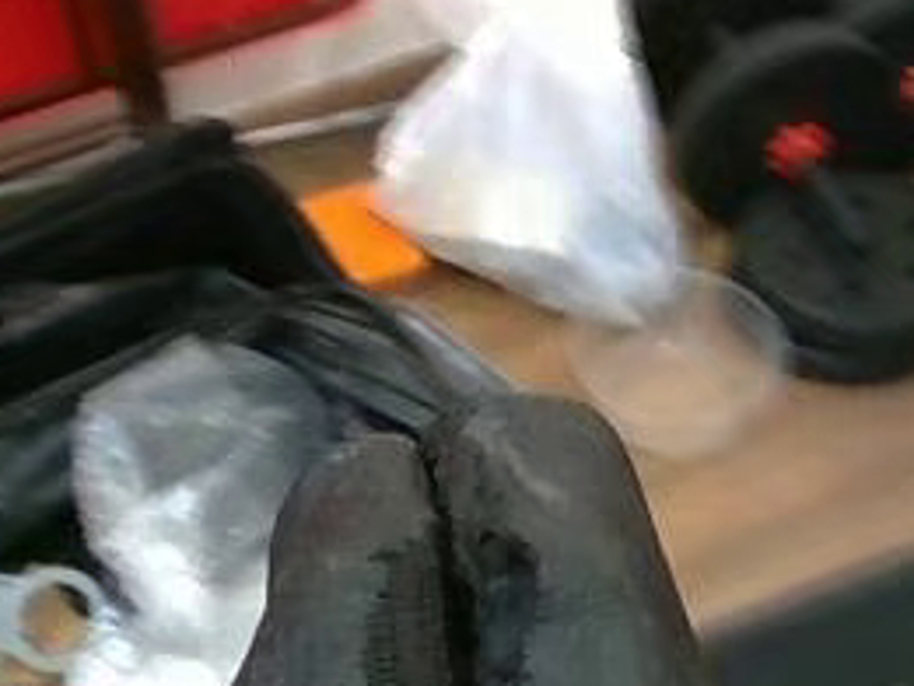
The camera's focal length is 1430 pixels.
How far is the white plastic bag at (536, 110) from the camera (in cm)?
121.0
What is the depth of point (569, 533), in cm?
7.7
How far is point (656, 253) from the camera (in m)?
1.189
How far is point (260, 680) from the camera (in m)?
0.075
